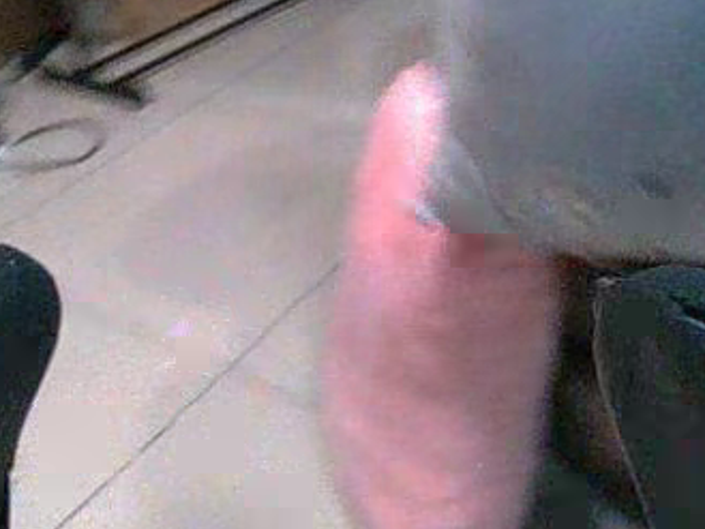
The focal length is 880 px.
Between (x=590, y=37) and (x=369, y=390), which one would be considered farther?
(x=369, y=390)

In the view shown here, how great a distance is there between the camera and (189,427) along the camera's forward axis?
926 millimetres

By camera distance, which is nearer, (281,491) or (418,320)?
(418,320)

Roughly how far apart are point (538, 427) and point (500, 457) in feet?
0.111

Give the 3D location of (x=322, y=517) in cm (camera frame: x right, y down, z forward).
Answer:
(-2.8, 23.1, 81.0)

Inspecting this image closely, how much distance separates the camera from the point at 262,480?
0.855 meters

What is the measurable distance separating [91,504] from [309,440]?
0.226 metres

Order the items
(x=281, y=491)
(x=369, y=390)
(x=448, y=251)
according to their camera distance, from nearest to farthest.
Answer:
(x=448, y=251) → (x=369, y=390) → (x=281, y=491)

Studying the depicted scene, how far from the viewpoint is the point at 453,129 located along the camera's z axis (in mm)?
459

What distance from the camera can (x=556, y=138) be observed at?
40.8 cm

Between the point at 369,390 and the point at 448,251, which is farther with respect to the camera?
the point at 369,390

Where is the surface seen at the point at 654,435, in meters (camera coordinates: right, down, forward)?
(0.030, 0.017, 0.093)

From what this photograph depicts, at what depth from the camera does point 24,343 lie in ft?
0.292

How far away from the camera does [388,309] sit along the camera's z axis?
621 mm

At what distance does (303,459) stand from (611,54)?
1.970ft

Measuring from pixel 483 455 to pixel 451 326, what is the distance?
10.9 cm

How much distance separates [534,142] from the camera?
0.416 meters

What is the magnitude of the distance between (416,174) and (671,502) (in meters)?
0.520

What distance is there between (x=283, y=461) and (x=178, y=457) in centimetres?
11.2

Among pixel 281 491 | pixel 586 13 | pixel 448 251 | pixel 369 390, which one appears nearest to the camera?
pixel 586 13

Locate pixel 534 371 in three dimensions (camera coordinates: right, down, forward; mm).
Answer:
(116, 68, 582)

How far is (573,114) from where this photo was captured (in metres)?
0.393

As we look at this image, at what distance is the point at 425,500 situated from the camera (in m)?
0.672
